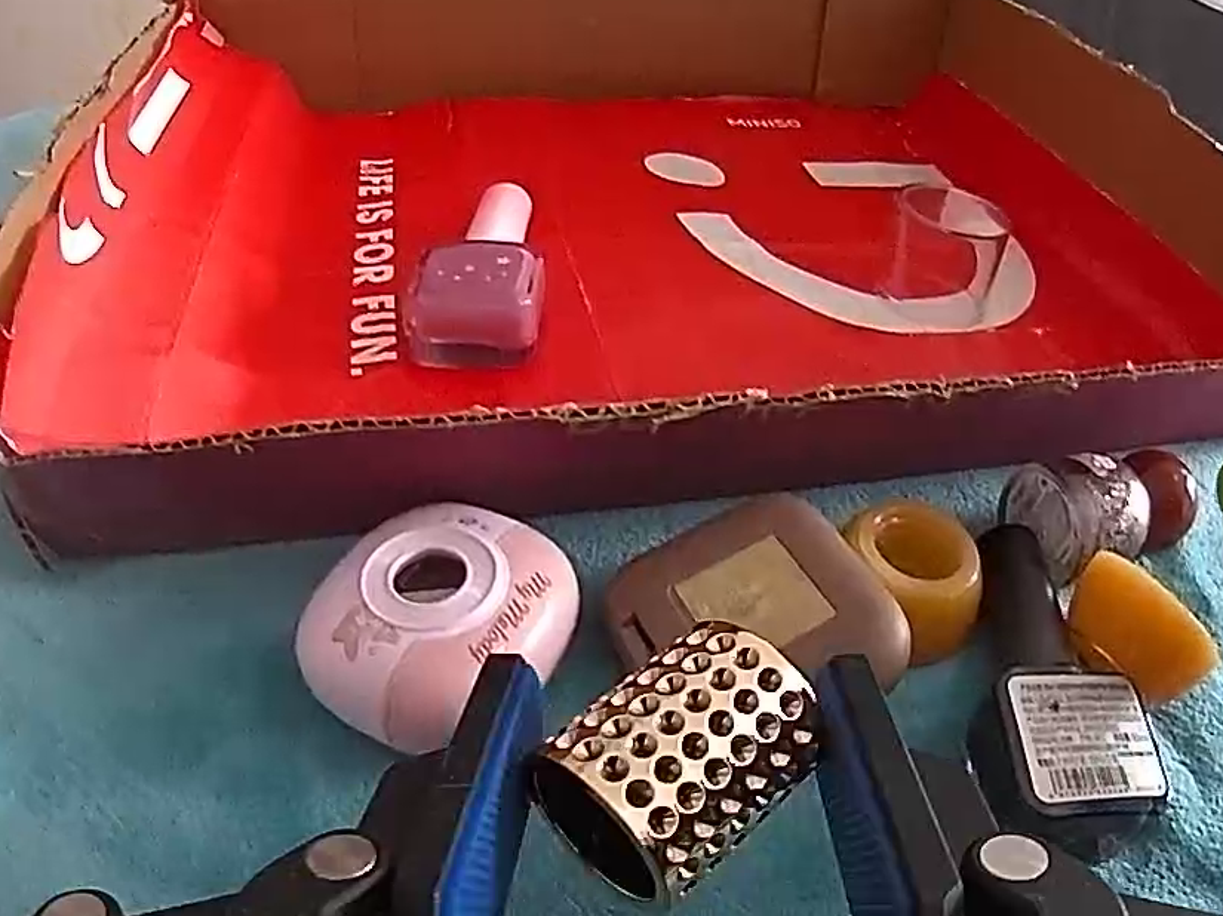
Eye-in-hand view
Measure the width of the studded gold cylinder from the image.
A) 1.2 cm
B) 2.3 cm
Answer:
B) 2.3 cm
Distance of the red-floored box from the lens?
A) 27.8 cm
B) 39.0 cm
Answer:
B) 39.0 cm
